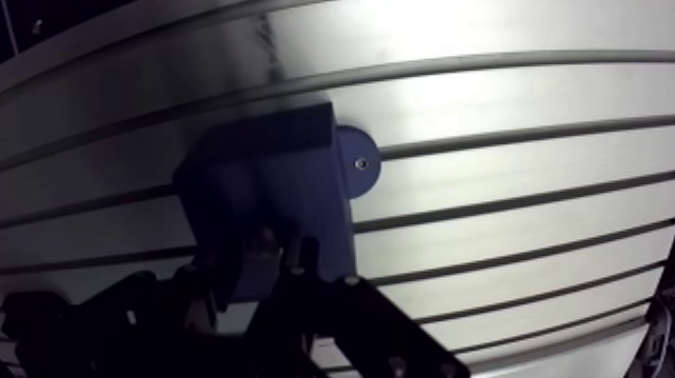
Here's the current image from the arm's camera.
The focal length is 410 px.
Query: How far back from the lens is the spot at (46, 105)?
Result: 0.221 m
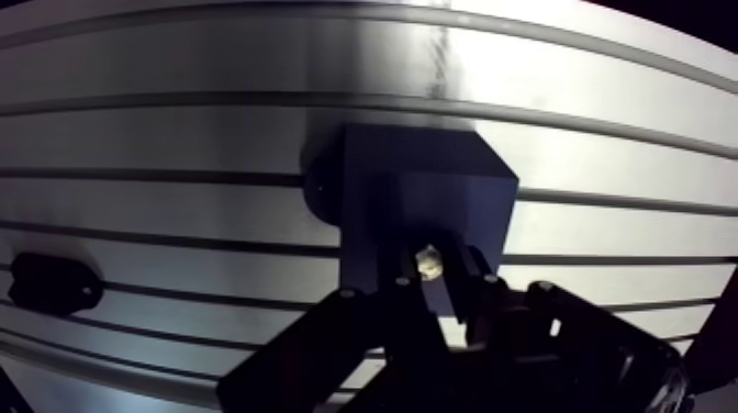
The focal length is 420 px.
Query: How far back from the lens is the spot at (460, 51)?
Result: 0.208 m
